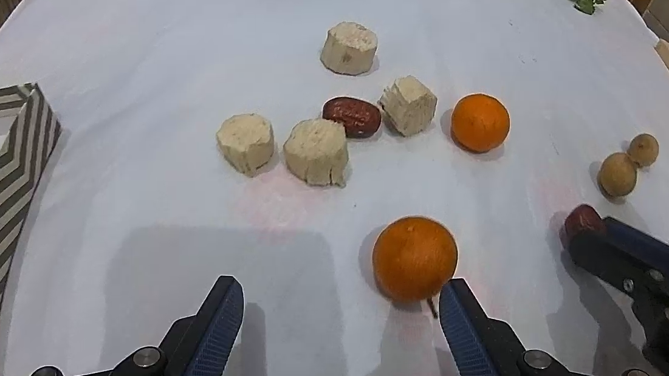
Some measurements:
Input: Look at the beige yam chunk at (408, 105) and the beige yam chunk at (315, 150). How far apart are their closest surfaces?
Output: About 3 cm.
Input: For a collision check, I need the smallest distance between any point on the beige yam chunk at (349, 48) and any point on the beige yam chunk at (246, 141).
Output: About 6 cm.
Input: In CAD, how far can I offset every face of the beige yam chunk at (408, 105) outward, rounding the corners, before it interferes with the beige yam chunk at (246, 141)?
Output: About 6 cm.
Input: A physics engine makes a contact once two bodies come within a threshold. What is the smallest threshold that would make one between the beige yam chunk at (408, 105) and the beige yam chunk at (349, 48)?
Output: About 3 cm.
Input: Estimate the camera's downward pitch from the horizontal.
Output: About 57 deg.
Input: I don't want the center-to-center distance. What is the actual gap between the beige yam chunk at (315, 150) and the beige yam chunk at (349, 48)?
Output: About 6 cm.
